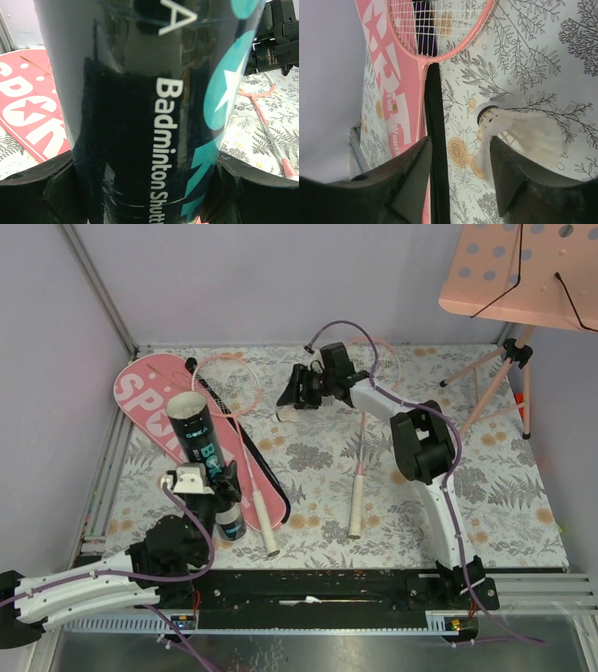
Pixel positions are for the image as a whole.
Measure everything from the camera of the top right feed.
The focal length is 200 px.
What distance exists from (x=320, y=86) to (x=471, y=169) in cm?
54.2

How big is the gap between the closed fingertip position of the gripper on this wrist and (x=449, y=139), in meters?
0.122

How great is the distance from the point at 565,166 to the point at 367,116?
1.674 ft

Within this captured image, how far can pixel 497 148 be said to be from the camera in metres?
0.113

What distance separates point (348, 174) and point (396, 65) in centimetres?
69.8

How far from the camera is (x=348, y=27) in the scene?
54.3 cm

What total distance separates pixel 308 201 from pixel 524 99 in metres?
0.168

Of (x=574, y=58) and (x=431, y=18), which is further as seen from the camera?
(x=431, y=18)

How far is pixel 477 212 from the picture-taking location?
9.51 inches

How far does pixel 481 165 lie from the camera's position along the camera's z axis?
0.227m

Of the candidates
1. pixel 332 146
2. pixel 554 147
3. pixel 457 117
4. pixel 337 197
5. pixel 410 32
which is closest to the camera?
pixel 337 197

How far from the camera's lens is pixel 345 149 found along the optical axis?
0.775 m

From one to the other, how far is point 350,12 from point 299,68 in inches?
7.66

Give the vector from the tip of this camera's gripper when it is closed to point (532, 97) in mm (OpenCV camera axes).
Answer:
(63, -33, 19)

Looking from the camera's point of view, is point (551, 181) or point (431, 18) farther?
point (431, 18)

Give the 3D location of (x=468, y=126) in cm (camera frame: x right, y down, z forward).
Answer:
(2.4, 1.7, 23.7)

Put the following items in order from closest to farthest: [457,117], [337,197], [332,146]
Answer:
[337,197]
[457,117]
[332,146]

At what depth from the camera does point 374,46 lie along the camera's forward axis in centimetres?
38.8

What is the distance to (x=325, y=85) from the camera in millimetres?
599

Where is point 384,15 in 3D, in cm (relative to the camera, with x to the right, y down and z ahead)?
(-10.7, -16.4, 35.2)

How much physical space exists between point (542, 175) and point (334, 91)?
2.205ft

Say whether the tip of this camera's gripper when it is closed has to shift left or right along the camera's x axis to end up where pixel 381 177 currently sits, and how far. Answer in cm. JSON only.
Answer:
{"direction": "left", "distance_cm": 3.3}

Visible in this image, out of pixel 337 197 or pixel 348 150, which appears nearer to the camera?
pixel 337 197

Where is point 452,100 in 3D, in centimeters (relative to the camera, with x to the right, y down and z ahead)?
(0.5, -1.4, 25.7)

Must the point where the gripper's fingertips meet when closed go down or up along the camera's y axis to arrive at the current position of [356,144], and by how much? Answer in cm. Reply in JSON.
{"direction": "down", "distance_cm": 8.9}

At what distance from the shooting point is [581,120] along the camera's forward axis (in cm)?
14.0

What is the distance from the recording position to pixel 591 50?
130mm
